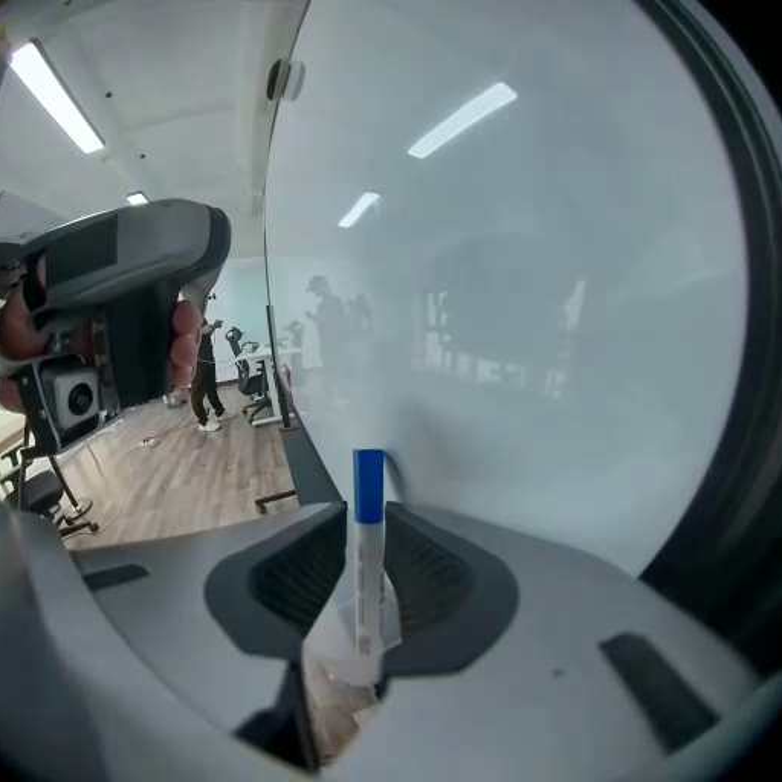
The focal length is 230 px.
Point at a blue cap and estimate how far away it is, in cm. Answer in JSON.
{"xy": [370, 460], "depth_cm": 9.4}
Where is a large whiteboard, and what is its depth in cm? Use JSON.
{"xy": [526, 324], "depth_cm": 5.7}
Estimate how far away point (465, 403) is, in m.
0.084
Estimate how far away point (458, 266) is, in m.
0.074
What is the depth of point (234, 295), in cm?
369.1
